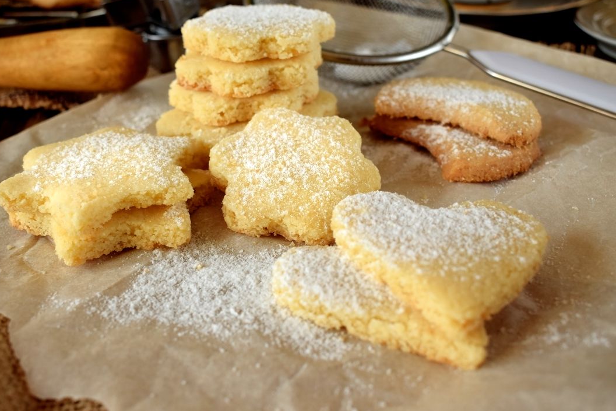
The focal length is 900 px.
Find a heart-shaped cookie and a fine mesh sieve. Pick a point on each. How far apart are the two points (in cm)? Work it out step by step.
Heart-shaped cookie: pixel (441, 254), depth: about 25.1 cm
Fine mesh sieve: pixel (363, 13), depth: about 44.9 cm
Gap across the image: about 10.3 cm
Depth gap = 44.9 - 25.1 = 19.8 cm
Straight-line distance = sqrt(gap across the image^2 + depth gap^2) = sqrt(10.3^2 + 19.8^2) = 22.3 cm
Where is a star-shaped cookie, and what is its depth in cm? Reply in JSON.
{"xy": [102, 193], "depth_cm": 27.9}
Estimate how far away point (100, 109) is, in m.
0.378
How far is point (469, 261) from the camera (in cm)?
25.0
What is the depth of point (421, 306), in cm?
24.5
